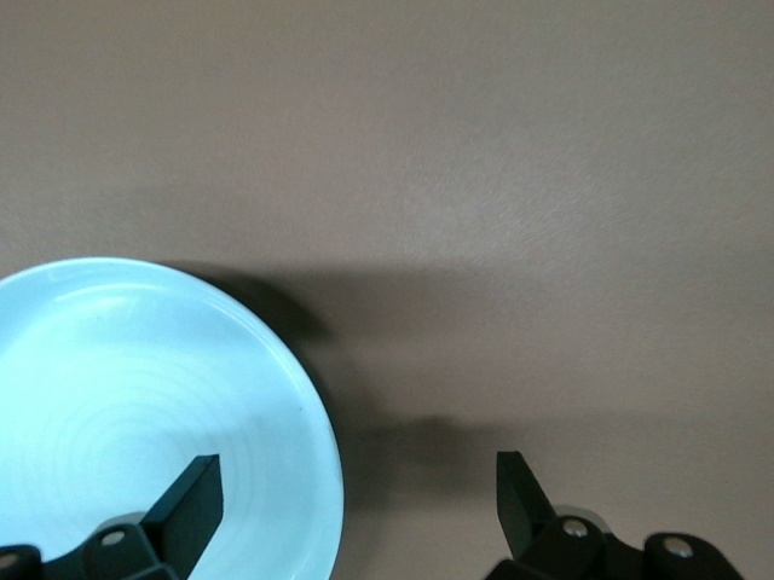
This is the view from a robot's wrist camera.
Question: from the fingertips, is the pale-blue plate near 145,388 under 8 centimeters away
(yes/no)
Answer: No.

